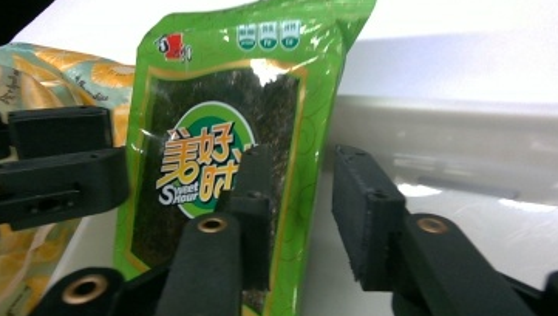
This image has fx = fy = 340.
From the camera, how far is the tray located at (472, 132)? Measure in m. 0.117 meters
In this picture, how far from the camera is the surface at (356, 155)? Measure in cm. 9.1 centimeters
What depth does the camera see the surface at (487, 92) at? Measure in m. 0.141 meters
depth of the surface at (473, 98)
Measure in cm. 14.2 centimeters
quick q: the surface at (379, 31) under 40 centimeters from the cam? yes
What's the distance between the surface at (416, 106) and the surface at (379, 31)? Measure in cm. 7.9 centimeters
